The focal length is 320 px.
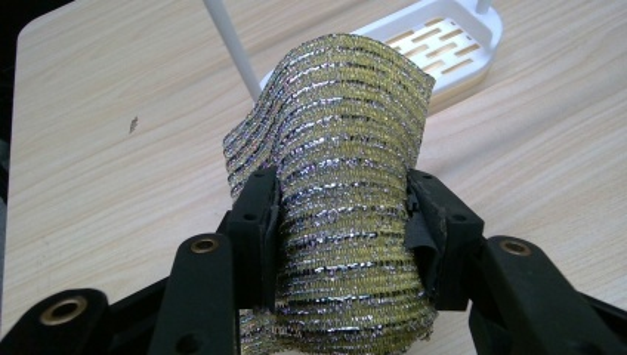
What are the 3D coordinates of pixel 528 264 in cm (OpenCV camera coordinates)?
(4.4, 1.8, 6.5)

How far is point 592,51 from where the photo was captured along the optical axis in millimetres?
210

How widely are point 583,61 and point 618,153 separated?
6.8 cm

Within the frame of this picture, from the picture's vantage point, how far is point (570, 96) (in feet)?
0.656

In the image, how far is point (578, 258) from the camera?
16.2 centimetres

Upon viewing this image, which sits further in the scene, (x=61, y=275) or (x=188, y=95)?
(x=188, y=95)

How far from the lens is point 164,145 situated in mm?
244

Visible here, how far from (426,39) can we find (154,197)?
0.222 meters

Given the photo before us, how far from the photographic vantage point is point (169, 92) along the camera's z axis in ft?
0.877

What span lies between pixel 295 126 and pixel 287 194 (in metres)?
0.020

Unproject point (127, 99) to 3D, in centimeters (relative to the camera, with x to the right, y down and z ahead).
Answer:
(-15.9, -6.7, 27.3)

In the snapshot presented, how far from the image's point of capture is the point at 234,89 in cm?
25.5

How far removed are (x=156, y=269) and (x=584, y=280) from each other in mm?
238

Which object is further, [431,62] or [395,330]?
[431,62]

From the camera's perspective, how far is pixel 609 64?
0.204 metres

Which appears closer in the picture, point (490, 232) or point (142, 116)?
point (490, 232)

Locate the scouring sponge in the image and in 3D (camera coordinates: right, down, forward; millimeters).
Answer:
(340,170), at (7, -2, 83)

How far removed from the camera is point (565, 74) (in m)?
0.207
